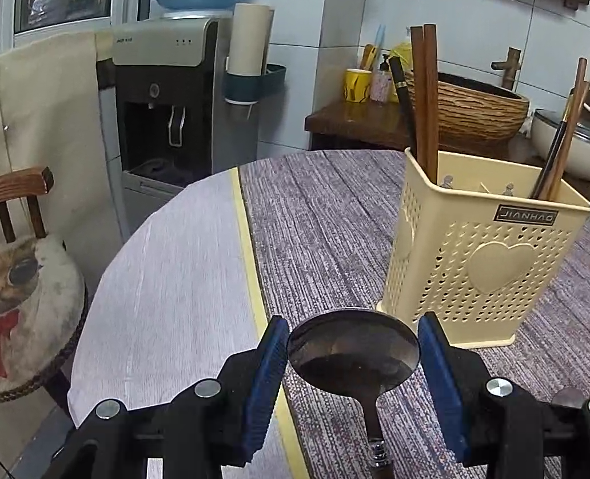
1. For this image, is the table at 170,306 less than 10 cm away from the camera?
nope
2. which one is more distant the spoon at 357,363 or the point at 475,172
the point at 475,172
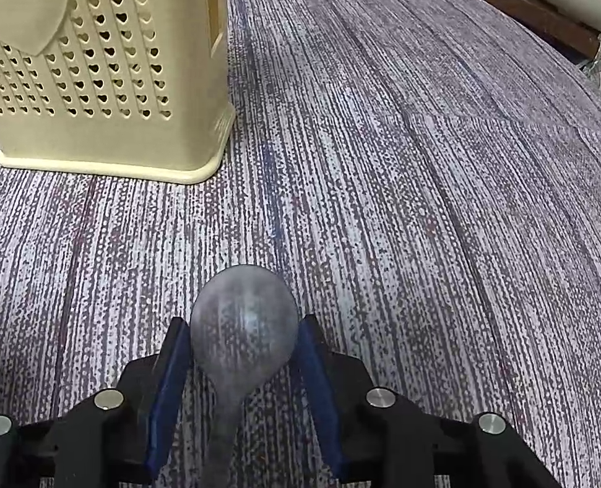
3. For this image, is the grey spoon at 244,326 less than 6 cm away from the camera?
nope
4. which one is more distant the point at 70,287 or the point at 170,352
the point at 70,287
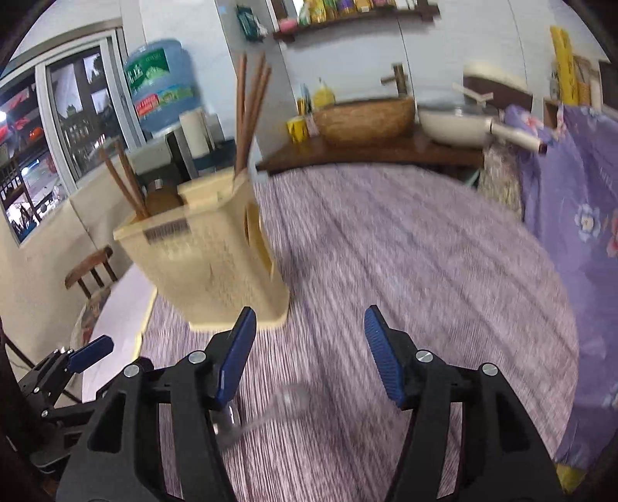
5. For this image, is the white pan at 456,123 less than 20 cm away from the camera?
nope
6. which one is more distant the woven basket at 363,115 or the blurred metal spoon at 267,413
the woven basket
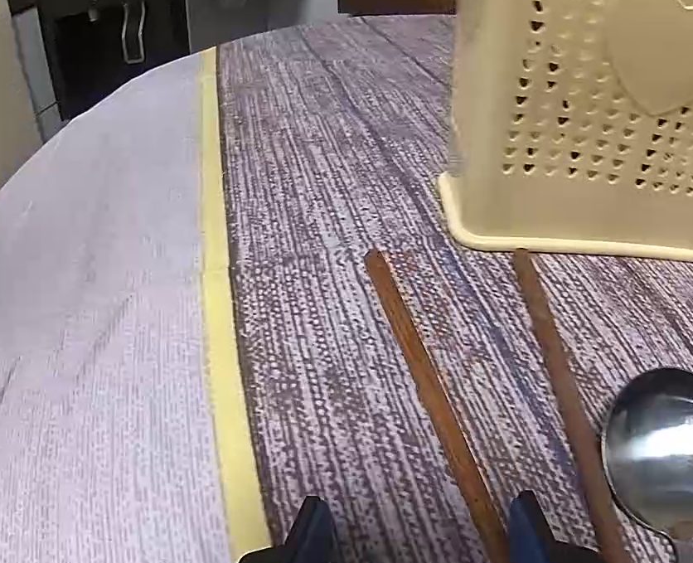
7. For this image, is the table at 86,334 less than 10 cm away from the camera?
nope
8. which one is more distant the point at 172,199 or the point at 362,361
the point at 172,199
